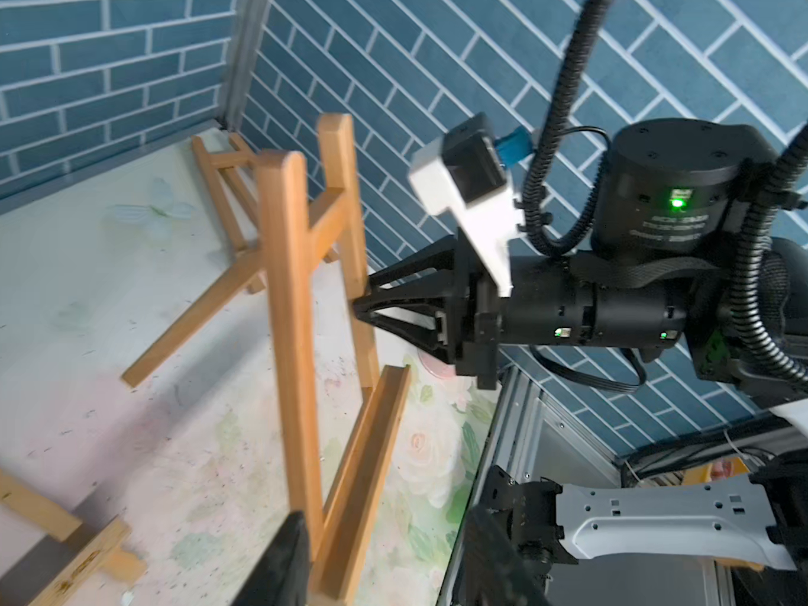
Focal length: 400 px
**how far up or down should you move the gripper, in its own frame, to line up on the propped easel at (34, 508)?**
Down: 0.235 m

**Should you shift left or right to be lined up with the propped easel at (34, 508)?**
Left

